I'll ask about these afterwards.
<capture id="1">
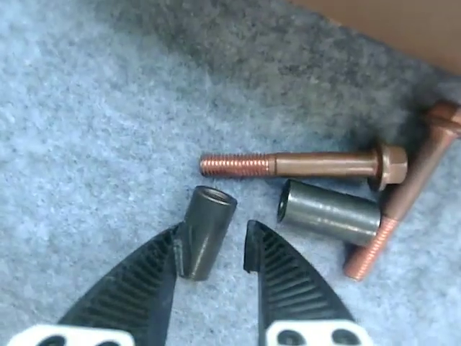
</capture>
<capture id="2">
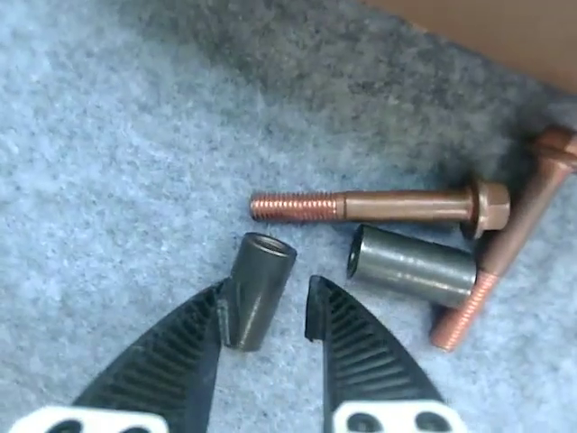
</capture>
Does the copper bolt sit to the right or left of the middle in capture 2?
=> right
